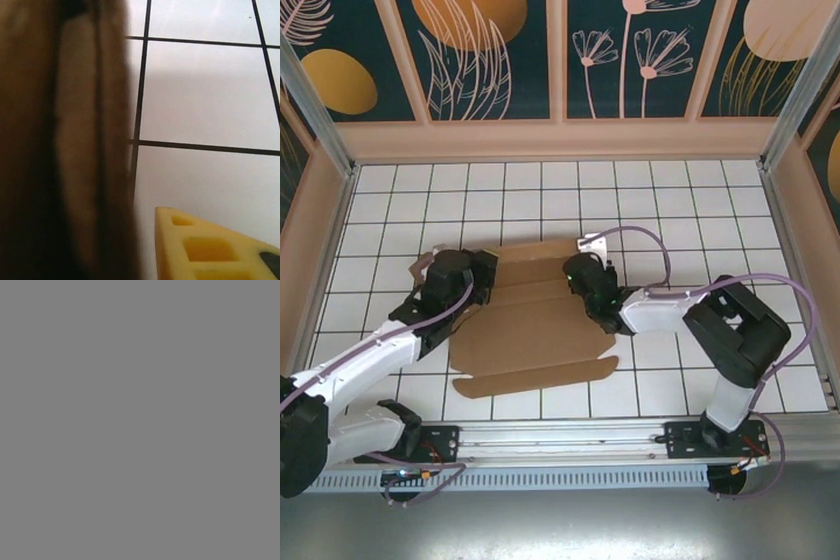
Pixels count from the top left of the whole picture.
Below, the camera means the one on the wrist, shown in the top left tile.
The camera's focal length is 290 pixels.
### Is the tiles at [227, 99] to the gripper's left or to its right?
right

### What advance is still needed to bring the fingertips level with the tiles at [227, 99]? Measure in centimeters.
about 12.6cm

